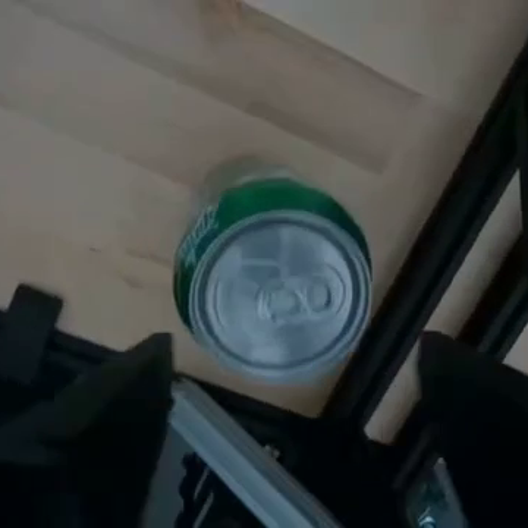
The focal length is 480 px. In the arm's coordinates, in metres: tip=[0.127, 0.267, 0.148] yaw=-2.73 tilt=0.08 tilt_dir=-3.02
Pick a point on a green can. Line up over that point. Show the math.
Green can: pixel (277, 279)
Going straight down, the gripper lands at: (275, 288)
Error right in the image ≈ 0.000 m
Error up in the image ≈ 0.003 m
Image right, in the arm's axes = (cos(yaw), sin(yaw)) = (cos(-2.73), sin(-2.73)) = (-0.916, -0.400)
Image up, in the arm's axes = (-sin(yaw), cos(yaw)) = (0.400, -0.916)
Move = error right × image right + error up × image up = 0.000 × (-0.916, -0.400) + 0.003 × (0.400, -0.916) = (0.001, -0.003) m
New position = tip + move = (0.127, 0.267) + (0.001, -0.003) = (0.128, 0.264) m
Distance to move = √(0.001² + (-0.003)²) = 0.003 m
Lined up before moving (within 0.02 m)? 0.003 < 0.02, so yes
